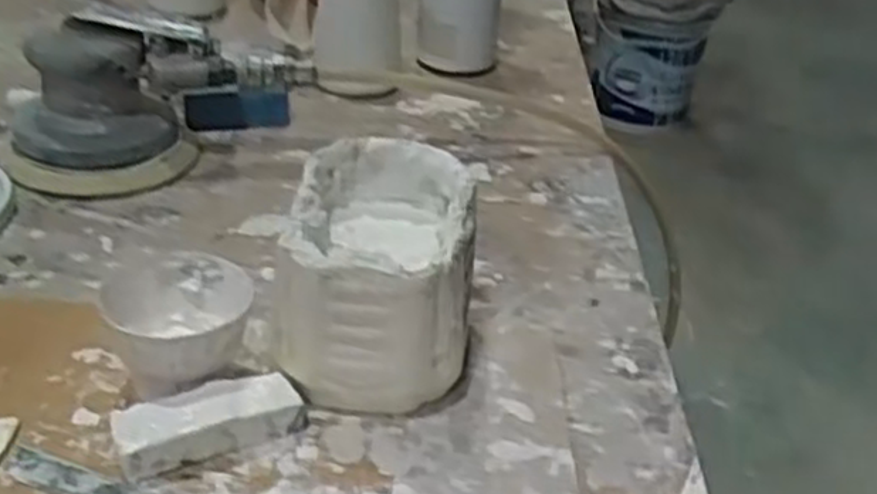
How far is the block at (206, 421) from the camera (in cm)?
43.3
